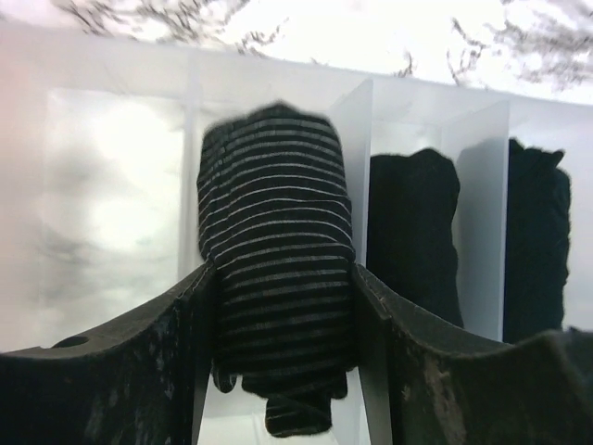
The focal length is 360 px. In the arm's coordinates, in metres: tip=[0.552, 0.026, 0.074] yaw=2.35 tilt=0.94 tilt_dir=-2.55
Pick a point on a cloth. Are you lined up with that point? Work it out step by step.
Cloth: pixel (274, 208)
Spot straight below the gripper: (285, 272)
Gap right in the picture ≈ -0.007 m
Gap up in the picture ≈ 0.025 m
Picture right, in the arm's axes = (cos(yaw), sin(yaw)) = (cos(2.35), sin(2.35)) = (-0.703, 0.711)
Picture up, in the arm's axes = (-sin(yaw), cos(yaw)) = (-0.711, -0.703)
Move = gap right × picture right + gap up × picture up = -0.007 × (-0.703, 0.711) + 0.025 × (-0.711, -0.703) = (-0.013, -0.023) m
New position = tip + move = (0.552, 0.026) + (-0.013, -0.023) = (0.539, 0.003) m
Distance to move = √((-0.013)² + (-0.023)²) = 0.026 m
Lined up (within 0.02 m)? 0.026 ≥ 0.02, so no
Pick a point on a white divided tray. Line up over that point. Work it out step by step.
White divided tray: pixel (106, 118)
Spot straight below the gripper: (285, 272)
Gap right in the picture ≈ -0.081 m
Gap up in the picture ≈ 0.076 m
Picture right, in the arm's axes = (cos(yaw), sin(yaw)) = (cos(2.35), sin(2.35)) = (-0.703, 0.711)
Picture up, in the arm's axes = (-sin(yaw), cos(yaw)) = (-0.711, -0.703)
Move = gap right × picture right + gap up × picture up = -0.081 × (-0.703, 0.711) + 0.076 × (-0.711, -0.703) = (0.003, -0.111) m
New position = tip + move = (0.552, 0.026) + (0.003, -0.111) = (0.555, -0.085) m
Distance to move = √(0.003² + (-0.111)²) = 0.111 m
Lined up before moving (within 0.02 m)? 0.111 ≥ 0.02, so no
